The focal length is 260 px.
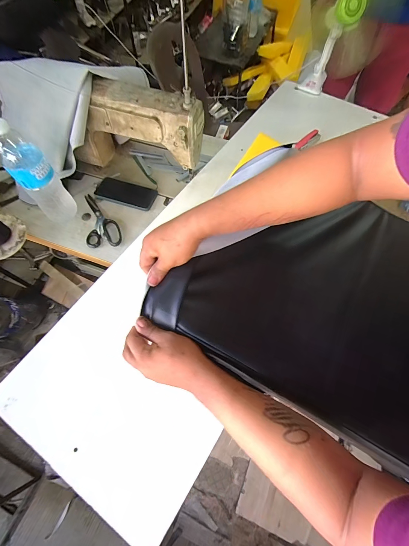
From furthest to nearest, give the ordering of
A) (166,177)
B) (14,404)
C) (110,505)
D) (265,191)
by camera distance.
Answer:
1. (166,177)
2. (14,404)
3. (110,505)
4. (265,191)

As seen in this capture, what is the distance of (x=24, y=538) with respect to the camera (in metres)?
1.039

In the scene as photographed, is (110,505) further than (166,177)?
No

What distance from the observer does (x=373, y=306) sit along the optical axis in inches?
17.86

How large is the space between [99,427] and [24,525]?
108.3cm

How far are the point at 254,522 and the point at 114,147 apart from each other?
4.898ft

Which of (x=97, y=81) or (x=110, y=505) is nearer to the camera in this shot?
(x=110, y=505)

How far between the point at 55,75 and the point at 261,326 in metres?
0.692

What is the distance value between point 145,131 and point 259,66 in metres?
1.670

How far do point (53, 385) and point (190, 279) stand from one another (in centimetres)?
35.9

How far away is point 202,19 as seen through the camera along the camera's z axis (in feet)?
6.557

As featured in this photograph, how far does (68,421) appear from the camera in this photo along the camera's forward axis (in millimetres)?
482

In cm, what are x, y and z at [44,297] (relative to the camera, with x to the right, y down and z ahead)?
(-84.1, 12.7, 134.4)

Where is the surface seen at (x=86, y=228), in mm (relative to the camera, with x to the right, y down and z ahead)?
(-308, -115, 667)

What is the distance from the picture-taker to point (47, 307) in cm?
135.8

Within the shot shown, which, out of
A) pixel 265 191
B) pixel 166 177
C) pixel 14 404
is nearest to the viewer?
pixel 265 191

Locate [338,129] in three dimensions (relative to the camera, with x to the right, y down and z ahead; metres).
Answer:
(0.446, -0.476, 0.853)

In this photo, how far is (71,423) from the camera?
1.572 feet

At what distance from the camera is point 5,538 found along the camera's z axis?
3.457 feet

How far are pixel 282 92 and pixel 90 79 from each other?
2.163 ft

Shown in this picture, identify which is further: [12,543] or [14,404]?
[12,543]

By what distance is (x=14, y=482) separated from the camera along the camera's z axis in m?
1.194

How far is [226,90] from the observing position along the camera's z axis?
1.910 metres
